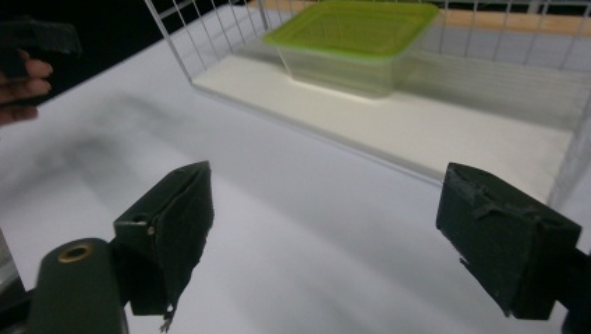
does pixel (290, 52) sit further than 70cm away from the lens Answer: no
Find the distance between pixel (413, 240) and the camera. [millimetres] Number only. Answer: 201
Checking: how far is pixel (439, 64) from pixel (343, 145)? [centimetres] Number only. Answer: 13.9
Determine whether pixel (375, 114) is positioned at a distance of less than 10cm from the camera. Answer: no
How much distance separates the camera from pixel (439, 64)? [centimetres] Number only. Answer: 30.7
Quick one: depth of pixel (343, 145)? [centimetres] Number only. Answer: 27.1
